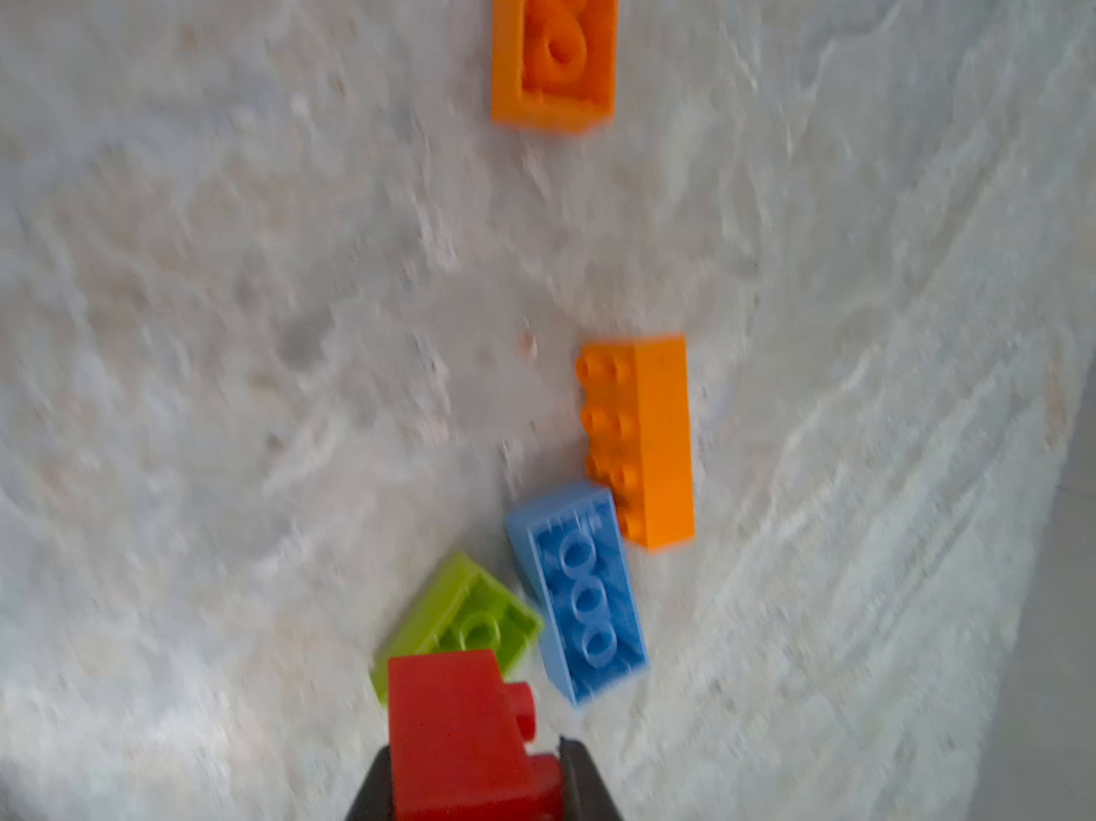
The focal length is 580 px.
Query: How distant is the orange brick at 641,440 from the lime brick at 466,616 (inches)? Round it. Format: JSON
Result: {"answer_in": 3}
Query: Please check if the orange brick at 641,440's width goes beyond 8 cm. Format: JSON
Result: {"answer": false}
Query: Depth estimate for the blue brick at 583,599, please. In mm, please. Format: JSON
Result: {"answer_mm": 199}
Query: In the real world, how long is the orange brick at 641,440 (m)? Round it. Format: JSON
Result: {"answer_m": 0.06}
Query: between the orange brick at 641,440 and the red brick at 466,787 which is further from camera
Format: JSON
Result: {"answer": "orange brick"}
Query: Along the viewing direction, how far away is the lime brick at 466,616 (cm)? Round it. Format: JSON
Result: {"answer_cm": 18}
